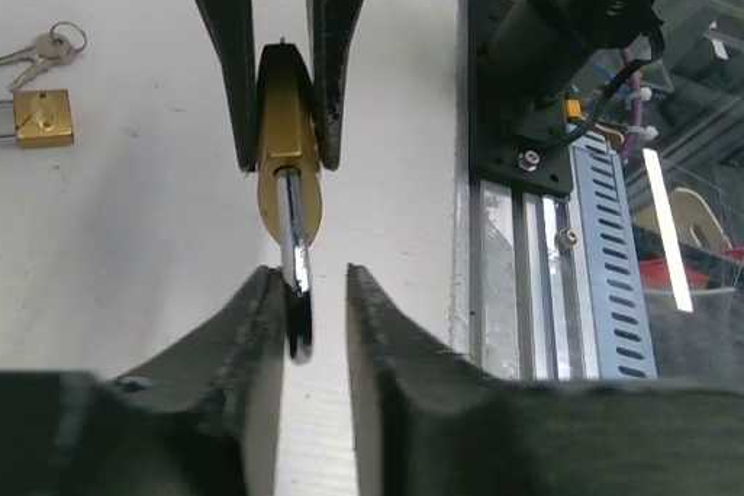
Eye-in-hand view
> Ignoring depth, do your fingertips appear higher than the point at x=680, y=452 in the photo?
yes
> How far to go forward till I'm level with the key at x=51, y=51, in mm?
roughly 183 millimeters
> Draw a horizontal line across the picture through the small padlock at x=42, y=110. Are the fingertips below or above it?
below
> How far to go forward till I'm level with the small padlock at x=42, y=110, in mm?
roughly 134 millimeters
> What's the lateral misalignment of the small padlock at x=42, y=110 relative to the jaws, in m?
left by 0.138 meters
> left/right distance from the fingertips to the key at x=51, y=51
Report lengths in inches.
left by 5.8 inches
